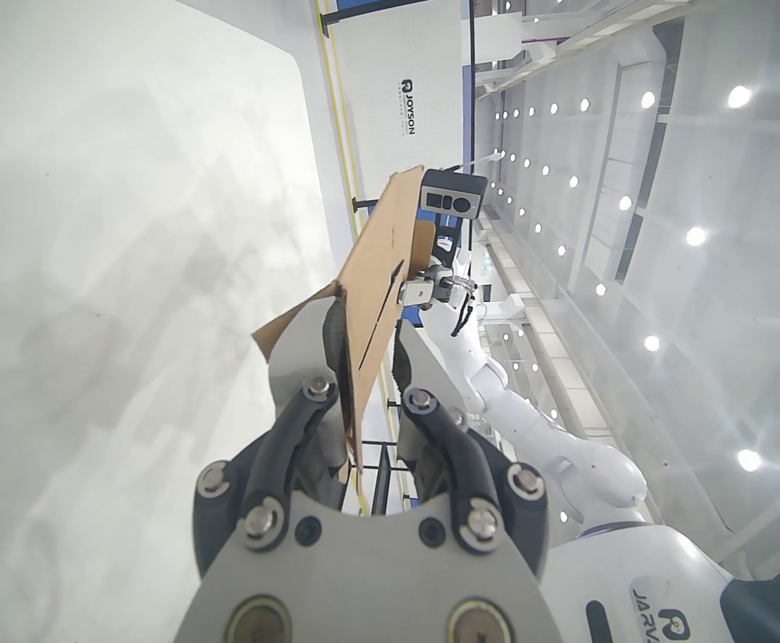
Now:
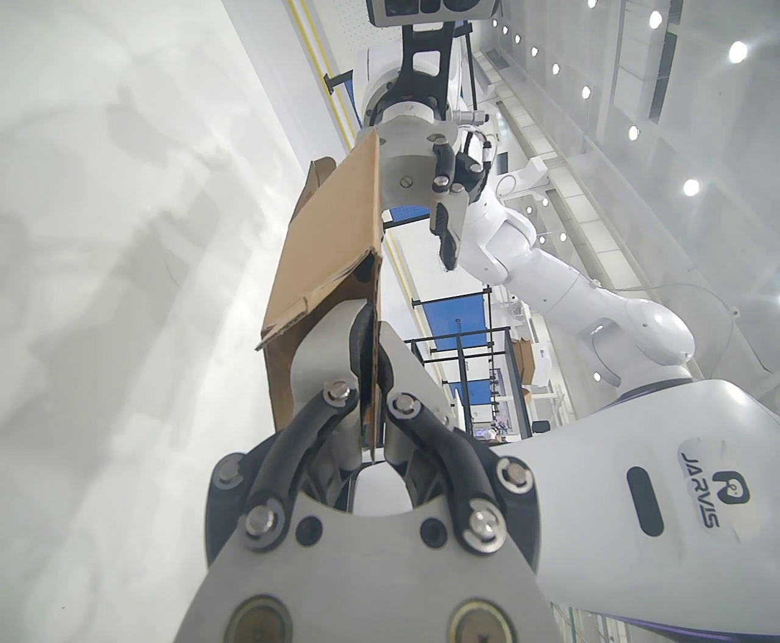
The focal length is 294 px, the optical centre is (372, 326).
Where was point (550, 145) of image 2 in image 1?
[528, 287]
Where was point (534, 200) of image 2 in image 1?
[510, 329]
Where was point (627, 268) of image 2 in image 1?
[593, 408]
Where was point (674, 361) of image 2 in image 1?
[625, 504]
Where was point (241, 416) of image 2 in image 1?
hidden
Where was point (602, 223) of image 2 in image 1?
[571, 361]
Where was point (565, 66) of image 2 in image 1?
[546, 228]
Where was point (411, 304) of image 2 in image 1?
[386, 404]
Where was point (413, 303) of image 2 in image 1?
[388, 404]
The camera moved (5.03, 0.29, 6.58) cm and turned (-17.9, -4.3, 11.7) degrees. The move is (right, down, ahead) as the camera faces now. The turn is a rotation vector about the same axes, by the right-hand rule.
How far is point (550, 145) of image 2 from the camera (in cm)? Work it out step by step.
Match in image 1: (528, 287)
Lens distortion: too large to triangulate
Depth ≈ 537.4 cm
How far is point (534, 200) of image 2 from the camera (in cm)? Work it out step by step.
Match in image 1: (510, 329)
Lens distortion: small
Without the rotation = (510, 329) rotated by (17.9, 4.3, -11.7) degrees = (536, 199)
Parallax in x = 536 - 534 = 2 px, too small to triangulate
Depth ≈ 578.5 cm
